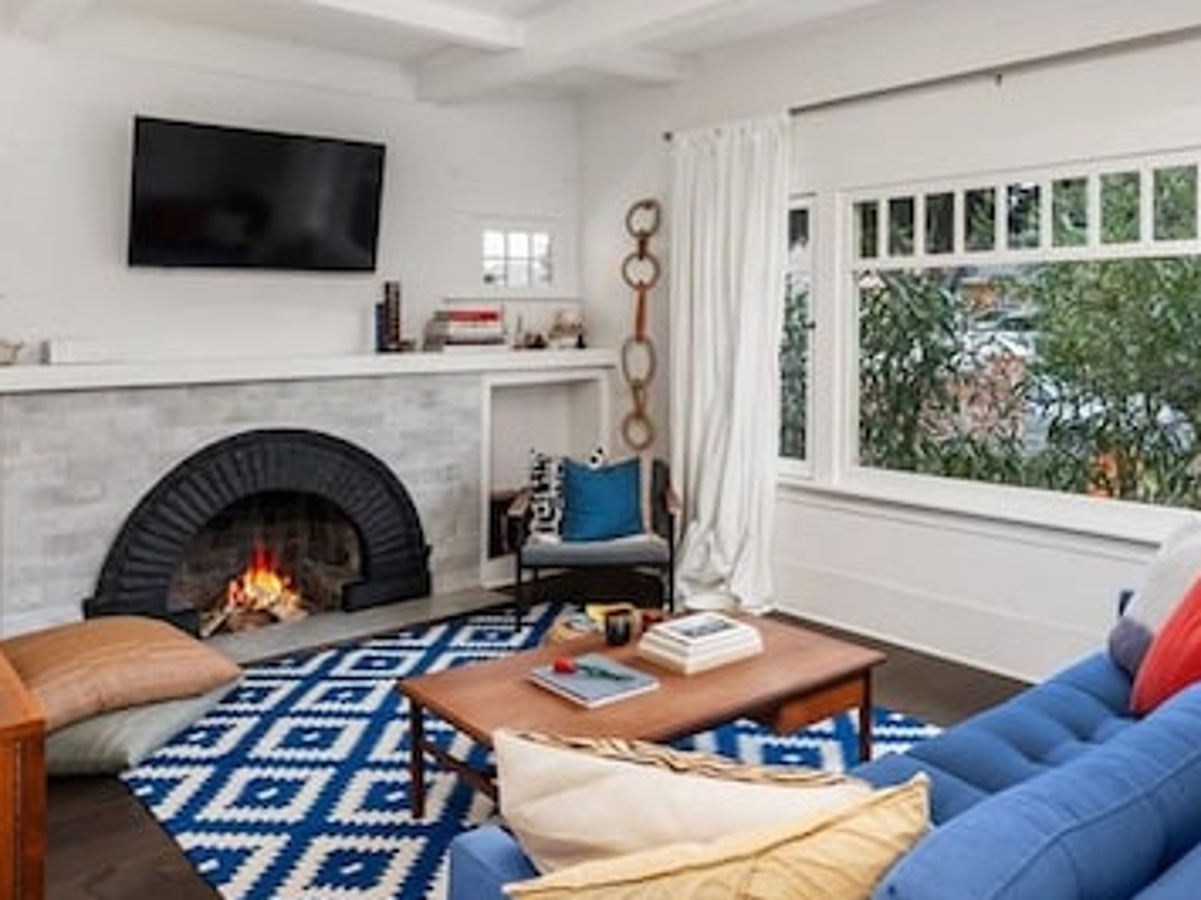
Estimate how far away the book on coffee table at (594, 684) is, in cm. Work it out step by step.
Endpoints: (530, 675), (659, 685)
Actual size ~ 32.9 cm
Apparent size = sqrt((659 - 530)**2 + (685 - 675)**2) = 129 px
Focal length ~ 1040 px
Depth = focal length * actual size / apparent size = 1040 * 32.9 / 129 = 265.2 cm
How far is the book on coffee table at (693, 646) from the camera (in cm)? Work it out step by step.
Endpoints: (640, 656), (757, 627)
Actual size ~ 32.9 cm
Apparent size = sqrt((757 - 640)**2 + (656 - 627)**2) = 121 px
Depth = focal length * actual size / apparent size = 1040 * 32.9 / 121 = 282.8 cm
